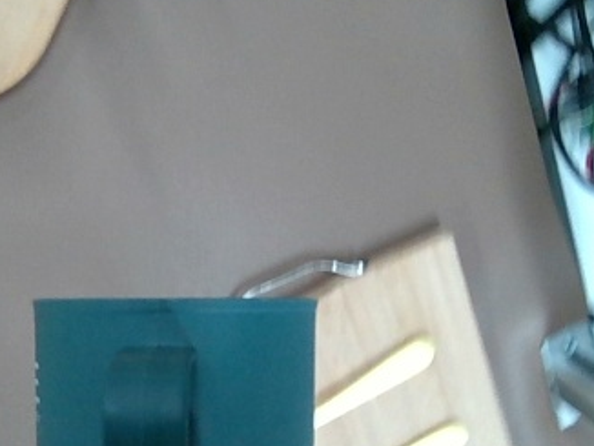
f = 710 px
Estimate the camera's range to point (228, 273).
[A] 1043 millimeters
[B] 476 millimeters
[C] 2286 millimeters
B

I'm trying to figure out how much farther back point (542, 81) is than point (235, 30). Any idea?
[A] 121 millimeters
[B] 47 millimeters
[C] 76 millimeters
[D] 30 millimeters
C

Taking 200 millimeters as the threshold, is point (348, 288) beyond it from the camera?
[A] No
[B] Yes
B

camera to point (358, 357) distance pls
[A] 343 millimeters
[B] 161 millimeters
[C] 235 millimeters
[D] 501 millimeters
D

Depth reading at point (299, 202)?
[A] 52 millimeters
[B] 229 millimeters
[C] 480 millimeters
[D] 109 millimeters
C

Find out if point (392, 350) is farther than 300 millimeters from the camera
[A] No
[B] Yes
B

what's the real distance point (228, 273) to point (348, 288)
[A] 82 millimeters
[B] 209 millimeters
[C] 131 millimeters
A

